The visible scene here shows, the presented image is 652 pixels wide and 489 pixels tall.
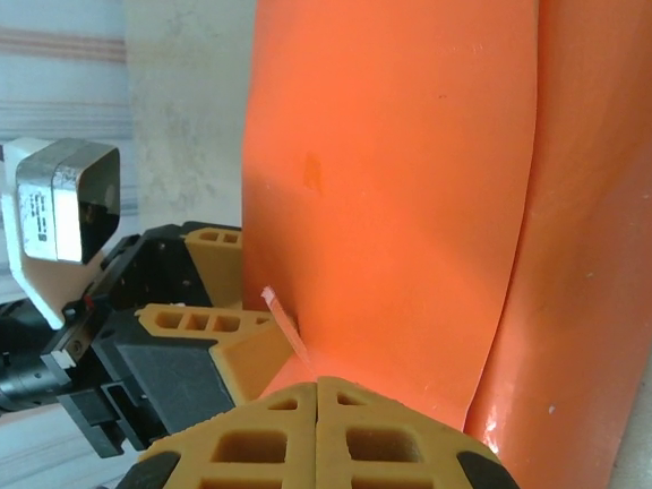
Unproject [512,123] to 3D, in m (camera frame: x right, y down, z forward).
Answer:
(0.041, -0.027, 0.099)

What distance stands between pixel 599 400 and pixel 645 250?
0.150 feet

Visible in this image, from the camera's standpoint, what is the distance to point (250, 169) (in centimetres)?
19.9

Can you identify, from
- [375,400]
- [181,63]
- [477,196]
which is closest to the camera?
[375,400]

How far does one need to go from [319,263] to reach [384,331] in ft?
0.12

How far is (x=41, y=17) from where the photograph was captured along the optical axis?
1.793ft

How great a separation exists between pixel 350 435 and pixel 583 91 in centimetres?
8.0

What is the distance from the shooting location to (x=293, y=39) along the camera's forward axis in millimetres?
161

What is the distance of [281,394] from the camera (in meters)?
0.08

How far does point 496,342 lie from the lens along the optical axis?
0.11m

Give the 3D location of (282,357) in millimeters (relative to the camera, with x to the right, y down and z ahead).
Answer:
(-18, 47, 187)

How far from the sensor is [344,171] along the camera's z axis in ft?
0.48

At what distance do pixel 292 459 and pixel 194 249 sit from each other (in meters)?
0.19

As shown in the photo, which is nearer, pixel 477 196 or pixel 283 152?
pixel 477 196

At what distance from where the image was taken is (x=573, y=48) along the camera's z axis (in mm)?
88

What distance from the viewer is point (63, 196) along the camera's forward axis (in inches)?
6.36

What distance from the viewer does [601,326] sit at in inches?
4.44

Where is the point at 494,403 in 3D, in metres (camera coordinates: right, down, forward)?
(0.043, 0.041, 0.115)

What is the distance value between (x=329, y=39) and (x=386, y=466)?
128mm

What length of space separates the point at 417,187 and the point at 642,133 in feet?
0.17

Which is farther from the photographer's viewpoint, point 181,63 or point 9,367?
point 181,63

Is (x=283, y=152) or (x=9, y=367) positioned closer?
(x=283, y=152)

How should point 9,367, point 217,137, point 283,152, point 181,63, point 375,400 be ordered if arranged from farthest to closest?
1. point 181,63
2. point 217,137
3. point 9,367
4. point 283,152
5. point 375,400
